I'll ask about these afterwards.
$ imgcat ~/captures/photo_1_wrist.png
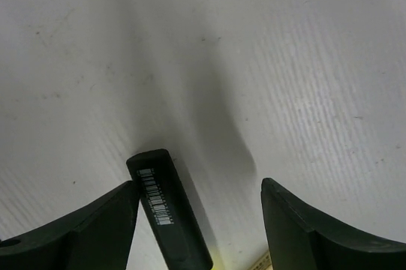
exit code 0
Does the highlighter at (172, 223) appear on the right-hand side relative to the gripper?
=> nope
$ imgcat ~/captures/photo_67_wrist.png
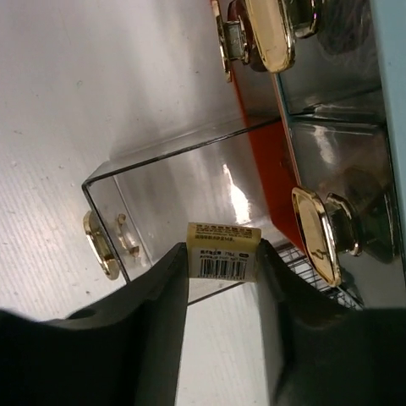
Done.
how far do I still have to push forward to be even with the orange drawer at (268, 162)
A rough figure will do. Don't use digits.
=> nine centimetres
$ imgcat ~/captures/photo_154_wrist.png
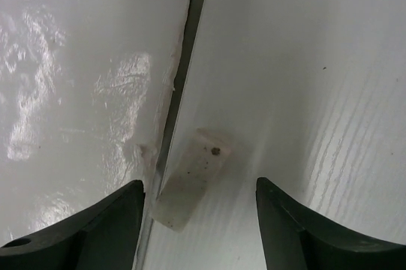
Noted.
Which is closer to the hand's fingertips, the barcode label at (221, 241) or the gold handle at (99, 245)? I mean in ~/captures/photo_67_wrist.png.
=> the barcode label
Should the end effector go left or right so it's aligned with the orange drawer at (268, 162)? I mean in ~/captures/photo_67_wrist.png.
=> right
